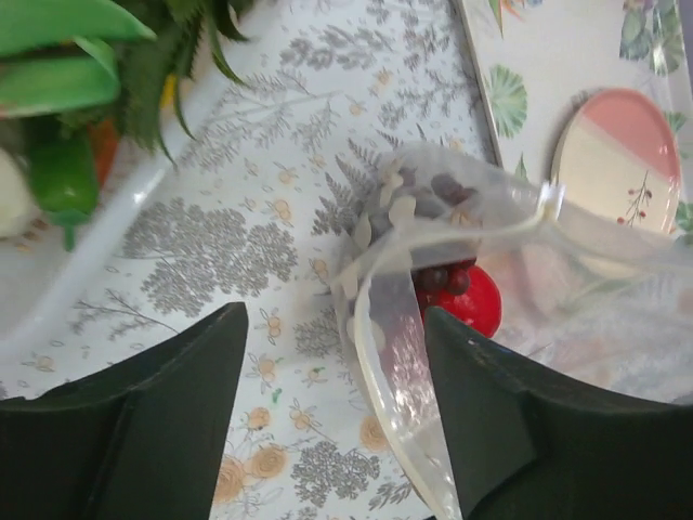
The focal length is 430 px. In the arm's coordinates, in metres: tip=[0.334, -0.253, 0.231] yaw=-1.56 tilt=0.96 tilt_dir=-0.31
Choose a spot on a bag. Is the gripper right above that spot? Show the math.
Bag: pixel (596, 289)
Going straight down, the gripper lands at: (231, 288)
Offset right in the picture ≈ 0.406 m
Offset up in the picture ≈ -0.005 m
Picture right, in the arm's axes = (cos(yaw), sin(yaw)) = (cos(-1.56), sin(-1.56)) = (0.011, -1.000)
Picture up, in the arm's axes = (-sin(yaw), cos(yaw)) = (1.000, 0.011)
Move = offset right · picture right + offset up · picture up = 0.406 · (0.011, -1.000) + (-0.005) · (1.000, 0.011) = (-0.001, -0.406) m
Target = tip + move = (0.334, -0.253) + (-0.001, -0.406) = (0.333, -0.659) m
Length of the move = √((-0.001)² + (-0.406)²) = 0.406 m
Lined up (within 0.02 m)? 0.406 ≥ 0.02, so no
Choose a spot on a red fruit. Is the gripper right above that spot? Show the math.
Red fruit: pixel (474, 308)
Going straight down, the gripper lands at: (231, 288)
Offset right in the picture ≈ 0.175 m
Offset up in the picture ≈ -0.014 m
Picture right, in the arm's axes = (cos(yaw), sin(yaw)) = (cos(-1.56), sin(-1.56)) = (0.011, -1.000)
Picture up, in the arm's axes = (-sin(yaw), cos(yaw)) = (1.000, 0.011)
Move = offset right · picture right + offset up · picture up = 0.175 · (0.011, -1.000) + (-0.014) · (1.000, 0.011) = (-0.012, -0.175) m
Target = tip + move = (0.334, -0.253) + (-0.012, -0.175) = (0.322, -0.428) m
Length of the move = √((-0.012)² + (-0.175)²) = 0.175 m
Lined up (within 0.02 m)? 0.175 ≥ 0.02, so no
